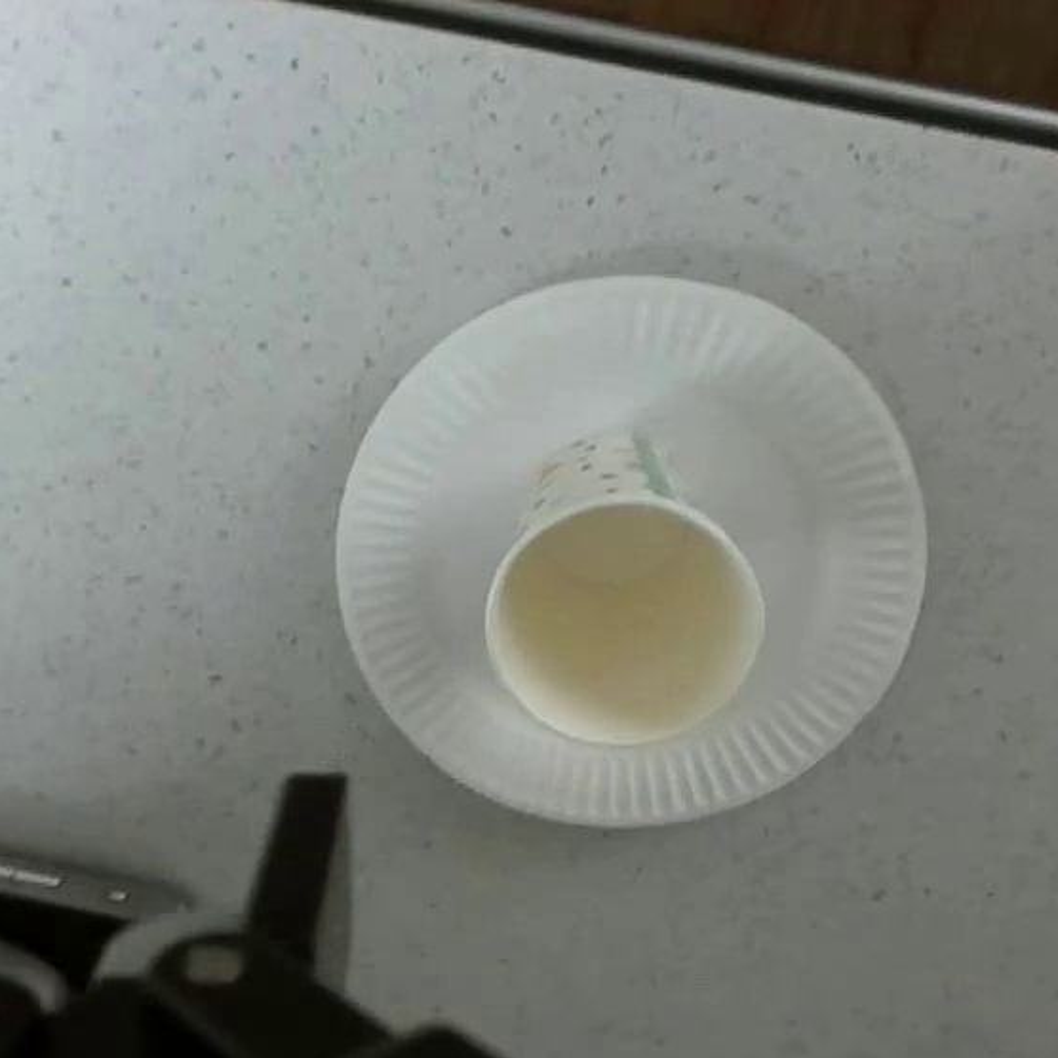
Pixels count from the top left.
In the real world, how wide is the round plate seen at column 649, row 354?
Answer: I'd put it at 223 millimetres.
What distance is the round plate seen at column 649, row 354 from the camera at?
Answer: Depth: 507 millimetres.
